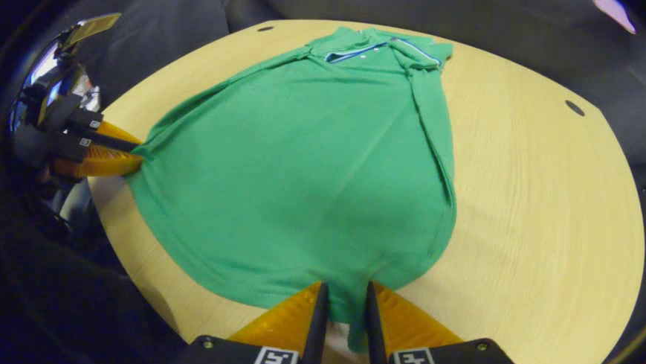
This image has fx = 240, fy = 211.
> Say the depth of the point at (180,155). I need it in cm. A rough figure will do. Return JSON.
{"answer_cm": 23}
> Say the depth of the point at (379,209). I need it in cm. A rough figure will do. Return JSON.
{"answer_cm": 17}
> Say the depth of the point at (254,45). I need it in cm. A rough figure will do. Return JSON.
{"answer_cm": 47}
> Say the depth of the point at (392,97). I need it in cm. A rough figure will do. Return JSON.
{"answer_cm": 25}
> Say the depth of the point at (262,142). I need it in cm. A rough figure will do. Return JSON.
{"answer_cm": 22}
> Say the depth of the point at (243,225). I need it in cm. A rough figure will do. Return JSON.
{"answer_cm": 17}
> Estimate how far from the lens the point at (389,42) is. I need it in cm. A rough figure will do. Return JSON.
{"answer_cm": 37}
